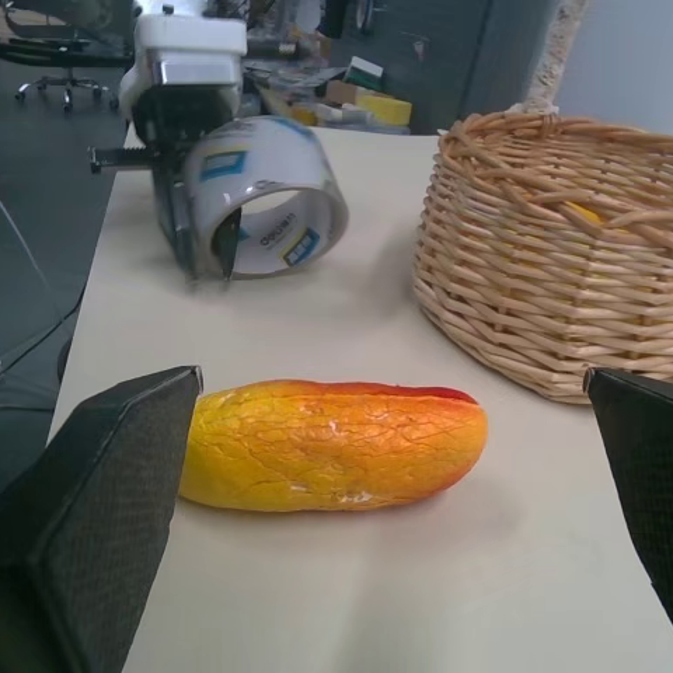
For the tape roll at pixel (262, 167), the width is 3.1 inches.
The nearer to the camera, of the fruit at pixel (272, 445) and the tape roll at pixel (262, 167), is the fruit.
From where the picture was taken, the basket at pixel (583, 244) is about 9.5 inches away.
